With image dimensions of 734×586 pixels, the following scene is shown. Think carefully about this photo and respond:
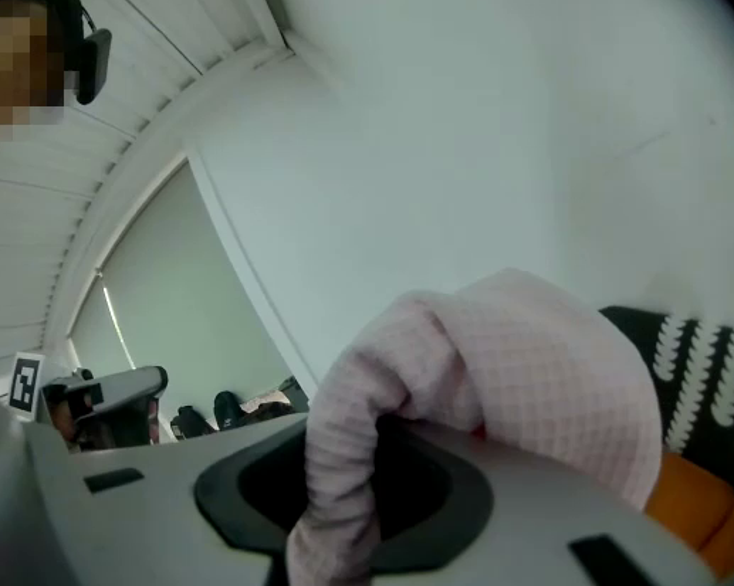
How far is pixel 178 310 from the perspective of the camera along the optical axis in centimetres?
121.8

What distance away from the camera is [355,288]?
3.417 feet

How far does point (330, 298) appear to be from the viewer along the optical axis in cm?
104.9

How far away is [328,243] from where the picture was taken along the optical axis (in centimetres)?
103.6

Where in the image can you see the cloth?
(524, 363)

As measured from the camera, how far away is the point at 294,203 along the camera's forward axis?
1034 millimetres

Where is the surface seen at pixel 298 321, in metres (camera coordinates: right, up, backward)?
(-0.351, -0.145, -1.062)

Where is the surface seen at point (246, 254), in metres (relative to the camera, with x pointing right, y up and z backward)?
(-0.648, 0.218, -1.053)

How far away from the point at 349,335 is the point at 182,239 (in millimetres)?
1358

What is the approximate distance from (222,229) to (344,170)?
749 mm

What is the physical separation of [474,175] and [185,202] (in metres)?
1.747

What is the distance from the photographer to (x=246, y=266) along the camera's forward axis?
1054 mm

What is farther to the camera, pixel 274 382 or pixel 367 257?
pixel 274 382

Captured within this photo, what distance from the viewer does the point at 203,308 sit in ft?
3.974

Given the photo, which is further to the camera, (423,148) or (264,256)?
(264,256)

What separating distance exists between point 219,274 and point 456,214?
1.368 m

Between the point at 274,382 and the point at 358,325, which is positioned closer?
the point at 358,325

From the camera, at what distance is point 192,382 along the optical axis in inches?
49.18
